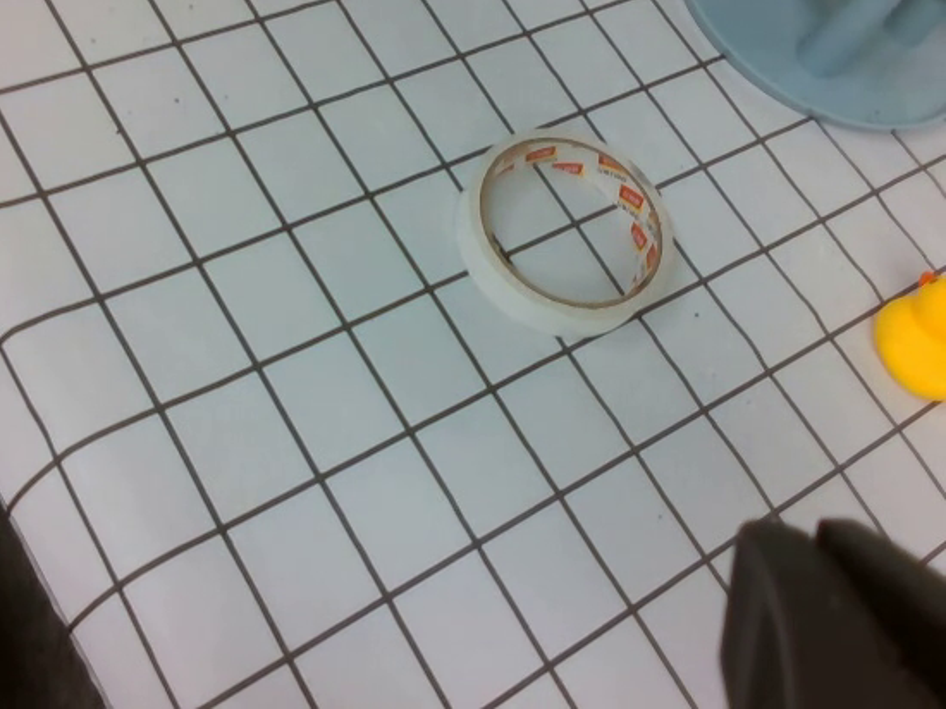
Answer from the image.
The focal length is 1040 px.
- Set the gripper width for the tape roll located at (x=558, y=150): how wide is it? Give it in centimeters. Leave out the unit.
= 8.6
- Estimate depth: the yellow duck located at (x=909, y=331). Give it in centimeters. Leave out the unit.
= 43.9
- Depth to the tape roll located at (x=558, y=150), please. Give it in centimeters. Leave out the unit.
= 43.8
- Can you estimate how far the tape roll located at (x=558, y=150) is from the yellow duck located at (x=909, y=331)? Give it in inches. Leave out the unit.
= 6.5
